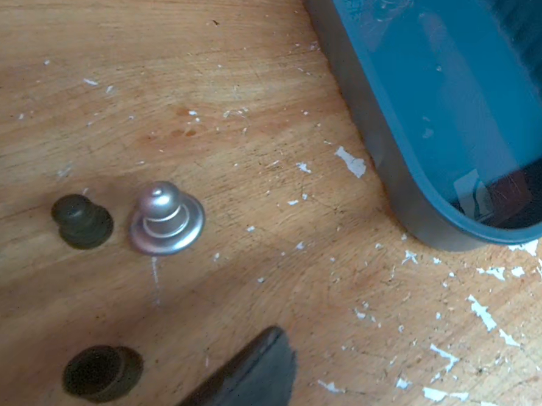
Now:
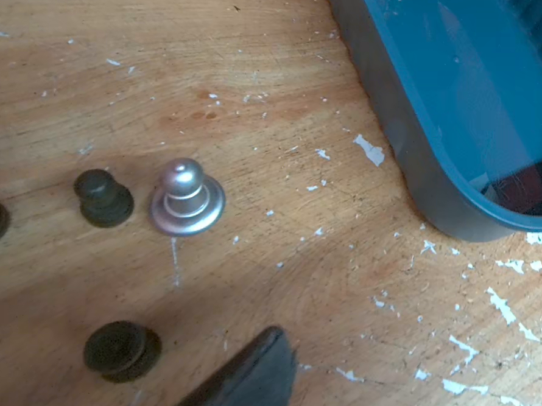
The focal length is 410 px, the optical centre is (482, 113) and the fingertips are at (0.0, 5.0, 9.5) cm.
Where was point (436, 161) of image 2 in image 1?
[411, 176]
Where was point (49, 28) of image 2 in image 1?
[24, 50]
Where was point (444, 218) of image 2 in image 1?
[424, 230]
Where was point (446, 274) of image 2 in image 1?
[427, 284]
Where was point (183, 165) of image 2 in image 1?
[160, 189]
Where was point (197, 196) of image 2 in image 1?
[176, 217]
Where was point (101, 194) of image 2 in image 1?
[78, 219]
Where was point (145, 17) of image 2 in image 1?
[122, 35]
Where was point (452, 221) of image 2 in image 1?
[432, 232]
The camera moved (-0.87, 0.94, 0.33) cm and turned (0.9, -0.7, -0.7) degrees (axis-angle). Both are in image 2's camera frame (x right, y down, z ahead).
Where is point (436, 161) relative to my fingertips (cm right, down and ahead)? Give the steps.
In image 1: (411, 176)
Lens distortion: small
With the camera's turn undone = (411, 176) rotated by (-0.9, 0.7, 0.7) degrees = (415, 182)
Shift in x = 415 - 436 = -21 px
Pixels from centre = 415 - 482 = -67 px
Depth = (focal length * move right - pixels from centre * move ahead) / shift = (410 * (-0.87) - (-67) * 0.33) / (-21) = (-356.7 - (-22.11)) / (-21) = -334.59 / (-21) = 15.9 cm
Right of the camera = (x - centre x) * depth / focal length = (436 - 482) * 15.9 / 410 = -1.8 cm
Down from the camera = (y - centre y) * depth / focal length = (161 - 113) * 15.9 / 410 = 1.9 cm
Offset = (right, down, depth) - fingertips = (-1.8, 1.9, 15.9) - (0.0, 5.0, 9.5) = (-1.8, -3.1, 6.4) cm
Between the fingers? no
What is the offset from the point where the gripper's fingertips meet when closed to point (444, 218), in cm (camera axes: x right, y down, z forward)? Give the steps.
In image 1: (424, 230)
Lens distortion: small
With the camera's turn undone = (424, 230) rotated by (-0.9, 0.7, 0.7) degrees = (427, 236)
Shift in y = 236 - 218 = 18 px
Pixels from centre = 236 - 113 = 123 px
Depth = (focal length * move down - pixels from centre * move ahead) / shift = (410 * 0.94 - 123 * 0.33) / 18 = (385.4 - 40.59) / 18 = 344.81 / 18 = 19.2 cm
Right of the camera ~ -1.8 cm
Down from the camera ~ 4.6 cm
Offset = (right, down, depth) - fingertips = (-1.8, 4.6, 19.2) - (0.0, 5.0, 9.5) = (-1.8, -0.4, 9.7) cm
Between the fingers? no
